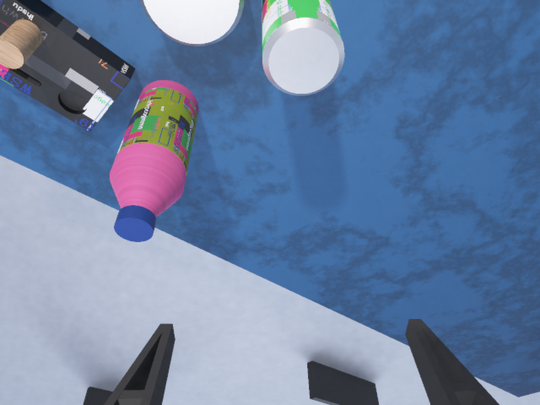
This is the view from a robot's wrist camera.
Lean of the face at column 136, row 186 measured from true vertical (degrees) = 28
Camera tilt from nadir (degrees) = 47
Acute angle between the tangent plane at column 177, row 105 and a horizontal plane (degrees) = 90
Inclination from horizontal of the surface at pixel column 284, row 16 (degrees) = 90
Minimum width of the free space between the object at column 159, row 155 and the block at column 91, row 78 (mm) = 18
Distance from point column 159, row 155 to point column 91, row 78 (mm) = 123
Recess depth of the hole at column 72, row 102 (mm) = 6
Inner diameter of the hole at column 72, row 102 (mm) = 28
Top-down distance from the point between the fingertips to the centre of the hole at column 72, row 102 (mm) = 232
